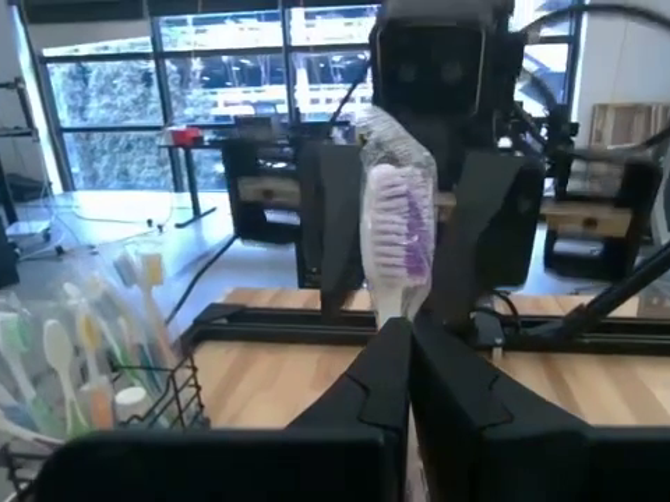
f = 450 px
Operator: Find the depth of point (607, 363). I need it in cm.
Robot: 54.0 cm.
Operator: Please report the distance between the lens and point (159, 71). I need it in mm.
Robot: 4624 mm.
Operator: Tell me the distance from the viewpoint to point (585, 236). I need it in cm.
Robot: 18.8 cm.
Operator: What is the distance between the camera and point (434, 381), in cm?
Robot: 7.7 cm.
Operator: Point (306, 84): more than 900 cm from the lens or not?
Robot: No.
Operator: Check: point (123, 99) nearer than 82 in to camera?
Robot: No.
